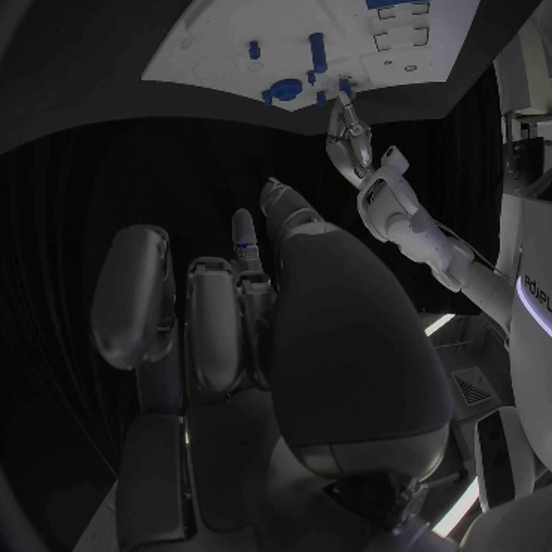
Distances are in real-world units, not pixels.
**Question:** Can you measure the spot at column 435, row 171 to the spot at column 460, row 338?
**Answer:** 2.536 metres

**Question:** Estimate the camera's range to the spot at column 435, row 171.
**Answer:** 0.944 metres

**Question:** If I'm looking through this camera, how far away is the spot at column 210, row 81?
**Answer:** 0.243 metres

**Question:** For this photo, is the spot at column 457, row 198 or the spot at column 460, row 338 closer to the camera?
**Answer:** the spot at column 457, row 198

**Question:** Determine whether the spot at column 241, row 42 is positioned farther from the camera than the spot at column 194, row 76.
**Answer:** no

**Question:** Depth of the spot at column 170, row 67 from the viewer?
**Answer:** 0.180 metres

